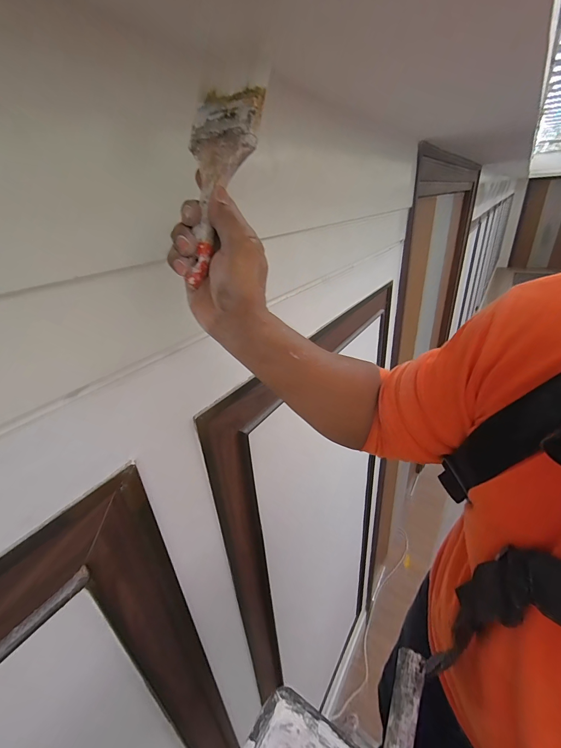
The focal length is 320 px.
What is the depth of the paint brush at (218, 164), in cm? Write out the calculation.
Edges: (232, 93), (195, 288)
Physical size across the line of sight ≈ 18.1 cm
Apparent size = √((232 − 195)² + (288 − 93)²) = 198 px
Depth = focal length × physical size / apparent size = 320 × 18.1 / 198 = 29.3 cm
